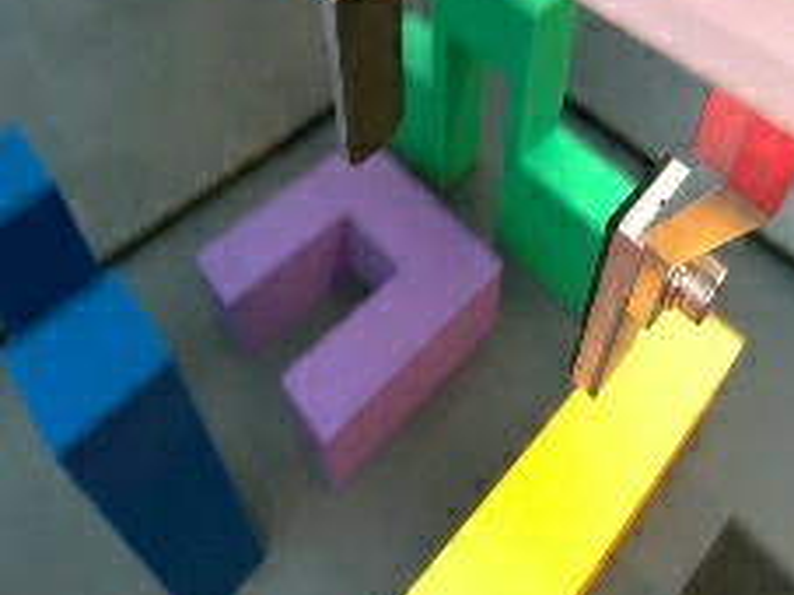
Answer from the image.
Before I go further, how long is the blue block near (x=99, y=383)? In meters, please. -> 0.102 metres
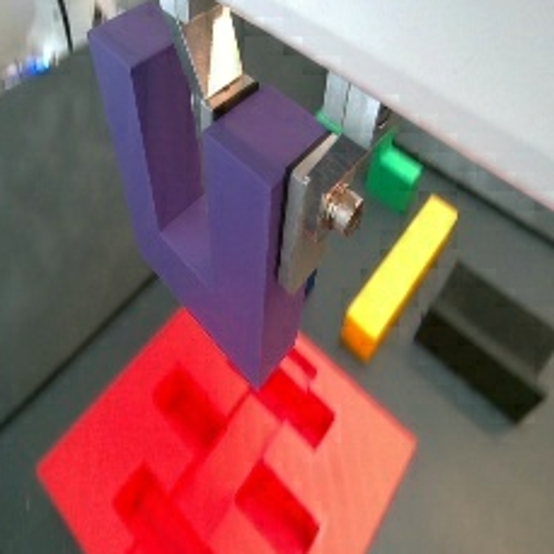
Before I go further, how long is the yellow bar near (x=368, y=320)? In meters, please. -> 0.209 metres
